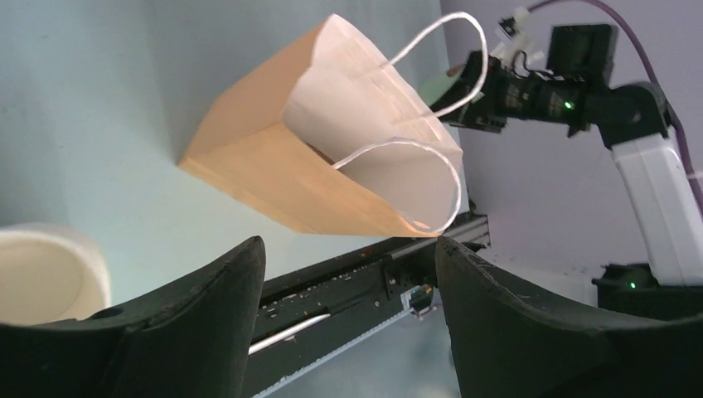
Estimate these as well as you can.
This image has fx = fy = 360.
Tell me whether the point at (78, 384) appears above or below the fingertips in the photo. The point at (78, 384) appears below the fingertips in the photo.
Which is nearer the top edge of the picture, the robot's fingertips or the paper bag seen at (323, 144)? The paper bag seen at (323, 144) is nearer the top of the picture than the robot's fingertips.
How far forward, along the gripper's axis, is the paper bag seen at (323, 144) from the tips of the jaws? In the pointing direction, the distance still to close between the jaws and the paper bag is 30.0 cm.
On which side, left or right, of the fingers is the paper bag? The lateral correction needed for the paper bag is to the left.
